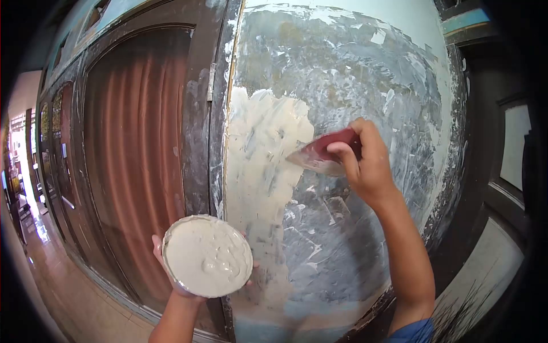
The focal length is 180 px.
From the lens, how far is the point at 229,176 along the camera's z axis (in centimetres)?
36.5

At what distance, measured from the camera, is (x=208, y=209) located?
40.8cm

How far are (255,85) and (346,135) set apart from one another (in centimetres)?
19.9

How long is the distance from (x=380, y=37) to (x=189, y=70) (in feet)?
1.43

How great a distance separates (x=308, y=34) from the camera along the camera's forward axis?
0.856ft

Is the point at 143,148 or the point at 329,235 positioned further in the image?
the point at 143,148

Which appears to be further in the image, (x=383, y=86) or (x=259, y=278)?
(x=259, y=278)

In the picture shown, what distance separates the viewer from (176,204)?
760 millimetres

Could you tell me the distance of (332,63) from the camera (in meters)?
0.28

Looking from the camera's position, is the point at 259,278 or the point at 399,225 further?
the point at 259,278

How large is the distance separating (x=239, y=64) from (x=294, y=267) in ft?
1.65

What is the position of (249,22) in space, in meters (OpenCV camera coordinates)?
(-0.037, -0.316, 0.261)

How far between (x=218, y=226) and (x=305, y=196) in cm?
18.6

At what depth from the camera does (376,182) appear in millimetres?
198

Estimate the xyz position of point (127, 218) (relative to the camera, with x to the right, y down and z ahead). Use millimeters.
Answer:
(-743, 232, 689)

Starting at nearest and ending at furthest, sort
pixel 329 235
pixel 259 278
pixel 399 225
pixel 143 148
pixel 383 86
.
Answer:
1. pixel 399 225
2. pixel 383 86
3. pixel 329 235
4. pixel 259 278
5. pixel 143 148

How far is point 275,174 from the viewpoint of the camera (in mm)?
356

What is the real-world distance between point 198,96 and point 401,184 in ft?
1.67

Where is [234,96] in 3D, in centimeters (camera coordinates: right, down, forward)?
(-6.5, -15.2, 31.7)

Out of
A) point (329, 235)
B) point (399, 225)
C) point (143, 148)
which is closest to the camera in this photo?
point (399, 225)

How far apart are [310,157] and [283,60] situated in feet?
0.66

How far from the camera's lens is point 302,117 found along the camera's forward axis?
1.039ft

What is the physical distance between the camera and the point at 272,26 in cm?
26.1
